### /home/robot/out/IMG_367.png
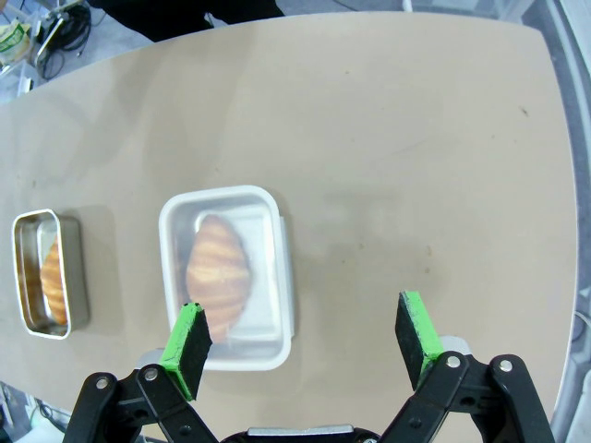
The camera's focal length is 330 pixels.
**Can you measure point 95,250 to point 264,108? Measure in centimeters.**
About 30.7 centimetres.

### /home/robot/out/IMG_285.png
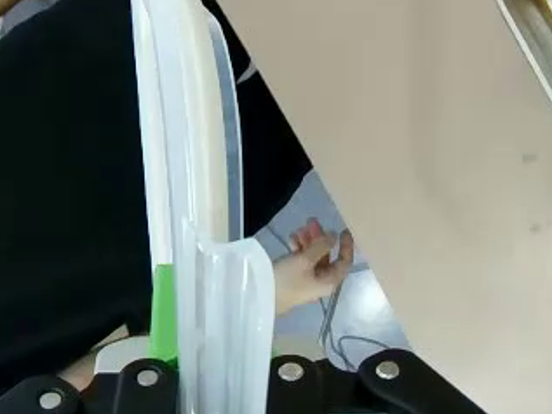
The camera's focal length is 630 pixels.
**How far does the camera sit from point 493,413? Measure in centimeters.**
Around 57.0 centimetres.

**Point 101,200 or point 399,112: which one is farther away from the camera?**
The farther one is point 101,200.

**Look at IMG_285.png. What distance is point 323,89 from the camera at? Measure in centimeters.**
Close to 50.5 centimetres.

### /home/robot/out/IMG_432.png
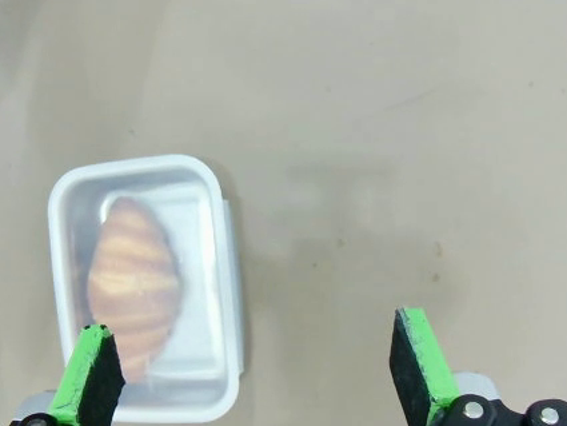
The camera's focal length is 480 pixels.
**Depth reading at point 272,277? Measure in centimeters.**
I'd say 38.0 centimetres.

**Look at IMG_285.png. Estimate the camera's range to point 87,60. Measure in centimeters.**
Somewhere near 59.2 centimetres.

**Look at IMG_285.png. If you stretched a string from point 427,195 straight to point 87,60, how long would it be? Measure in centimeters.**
They're about 34.9 centimetres apart.

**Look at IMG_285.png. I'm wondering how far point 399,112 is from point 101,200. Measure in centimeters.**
27.9 centimetres or so.

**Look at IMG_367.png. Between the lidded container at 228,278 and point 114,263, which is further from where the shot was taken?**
Point 114,263.

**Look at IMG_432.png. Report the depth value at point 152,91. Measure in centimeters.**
38.7 centimetres from the camera.

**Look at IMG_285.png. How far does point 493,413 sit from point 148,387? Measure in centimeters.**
Close to 55.1 centimetres.

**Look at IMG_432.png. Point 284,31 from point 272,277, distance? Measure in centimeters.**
Around 20.0 centimetres.

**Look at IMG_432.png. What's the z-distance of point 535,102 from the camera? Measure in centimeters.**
About 36.9 centimetres.

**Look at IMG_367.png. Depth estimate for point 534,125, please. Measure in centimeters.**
It's roughly 34.2 centimetres from the lens.

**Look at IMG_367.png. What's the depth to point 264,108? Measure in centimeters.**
38.7 centimetres or so.

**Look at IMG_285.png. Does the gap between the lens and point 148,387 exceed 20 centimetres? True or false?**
false

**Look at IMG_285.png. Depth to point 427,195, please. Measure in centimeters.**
Estimated at 49.7 centimetres.

